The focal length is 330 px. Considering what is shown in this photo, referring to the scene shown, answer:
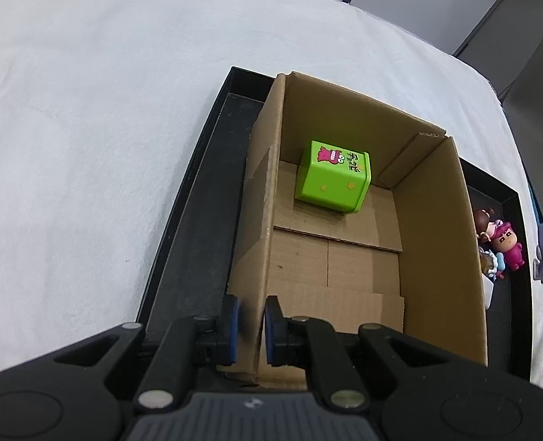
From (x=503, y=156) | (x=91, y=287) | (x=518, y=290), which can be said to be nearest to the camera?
(x=91, y=287)

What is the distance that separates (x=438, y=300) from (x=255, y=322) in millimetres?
164

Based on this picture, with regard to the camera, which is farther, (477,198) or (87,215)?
(477,198)

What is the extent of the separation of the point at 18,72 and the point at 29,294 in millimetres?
264

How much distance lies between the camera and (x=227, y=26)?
1.255ft

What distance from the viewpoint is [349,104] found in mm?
232

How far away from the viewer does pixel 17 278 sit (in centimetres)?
19.3

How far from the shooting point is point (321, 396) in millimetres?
61

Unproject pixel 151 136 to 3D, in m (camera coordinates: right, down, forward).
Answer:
(-0.109, -0.077, 0.278)

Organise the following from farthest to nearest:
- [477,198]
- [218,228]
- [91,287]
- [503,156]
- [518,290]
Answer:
[503,156], [477,198], [518,290], [218,228], [91,287]

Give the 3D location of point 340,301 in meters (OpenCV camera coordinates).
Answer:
(0.054, 0.063, 0.248)

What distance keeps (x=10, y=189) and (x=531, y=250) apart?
624mm

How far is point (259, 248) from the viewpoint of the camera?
0.500 feet

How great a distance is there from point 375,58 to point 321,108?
293 millimetres

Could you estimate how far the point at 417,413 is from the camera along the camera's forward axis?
51 mm

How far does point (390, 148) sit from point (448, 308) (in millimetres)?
139

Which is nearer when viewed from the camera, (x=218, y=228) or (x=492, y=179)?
(x=218, y=228)

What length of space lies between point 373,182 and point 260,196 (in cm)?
16.1

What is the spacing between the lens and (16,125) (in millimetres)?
242

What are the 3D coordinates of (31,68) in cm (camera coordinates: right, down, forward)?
(-27.4, -17.9, 27.4)

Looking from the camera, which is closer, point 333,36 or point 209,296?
point 209,296

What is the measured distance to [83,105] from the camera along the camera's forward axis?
27.2 centimetres

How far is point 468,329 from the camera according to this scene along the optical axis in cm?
18.7
